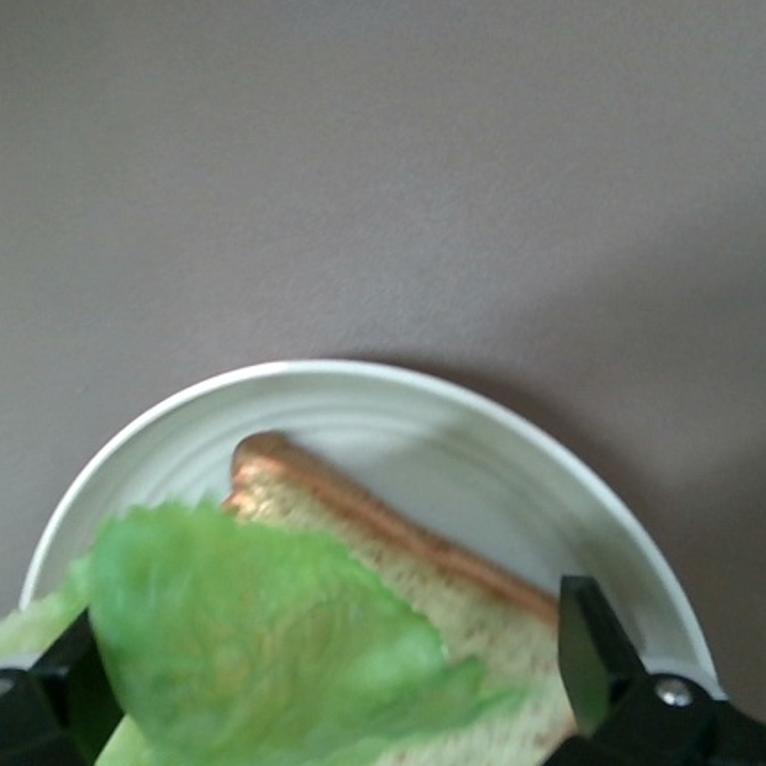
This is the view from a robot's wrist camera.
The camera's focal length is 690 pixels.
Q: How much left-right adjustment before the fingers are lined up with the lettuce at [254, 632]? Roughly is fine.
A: left: 2 centimetres
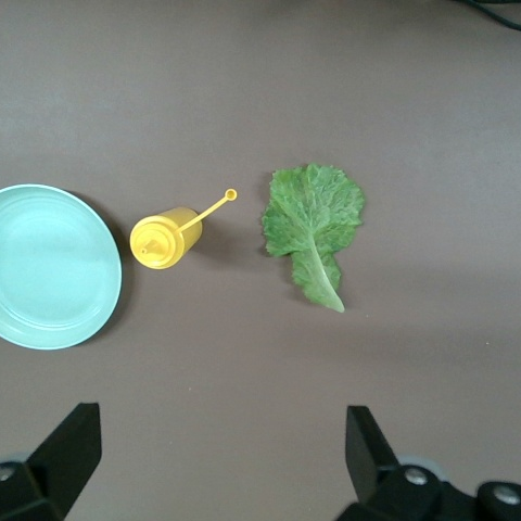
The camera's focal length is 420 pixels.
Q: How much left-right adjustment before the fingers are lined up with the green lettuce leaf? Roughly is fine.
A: right: 8 centimetres
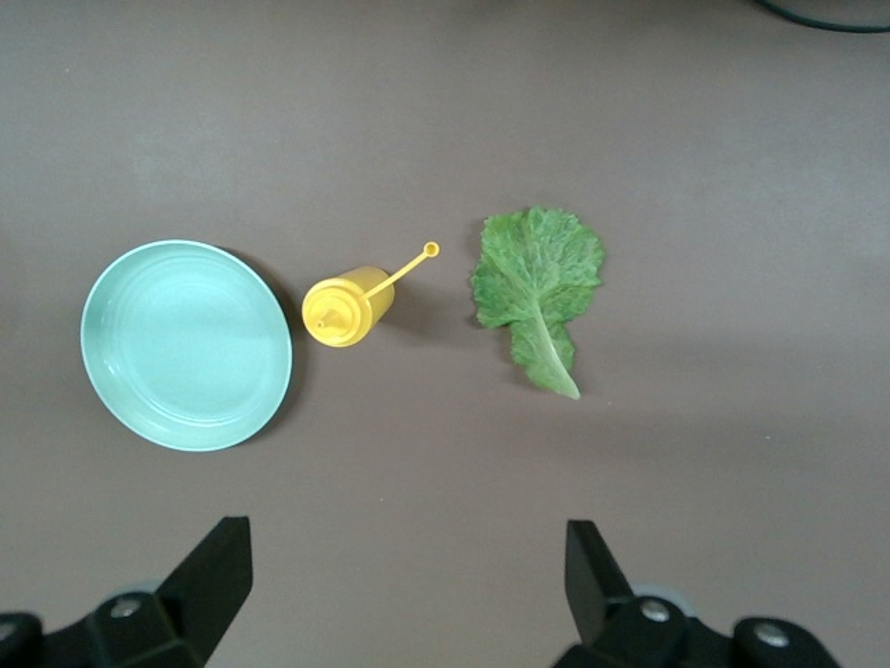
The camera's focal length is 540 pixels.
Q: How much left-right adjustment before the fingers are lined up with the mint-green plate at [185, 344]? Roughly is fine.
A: left: 24 centimetres
